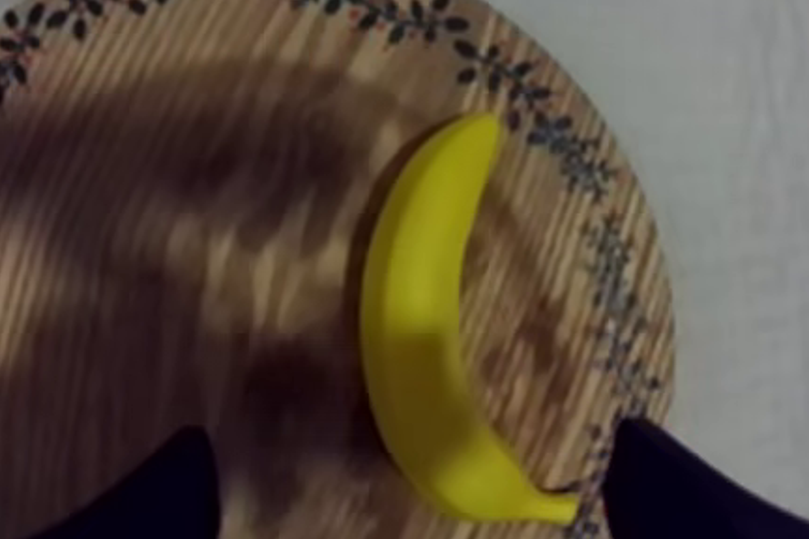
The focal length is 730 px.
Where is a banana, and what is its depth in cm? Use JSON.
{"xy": [461, 470], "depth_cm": 25.2}
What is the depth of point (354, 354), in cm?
28.2
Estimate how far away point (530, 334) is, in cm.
28.7
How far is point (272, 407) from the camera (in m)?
0.28
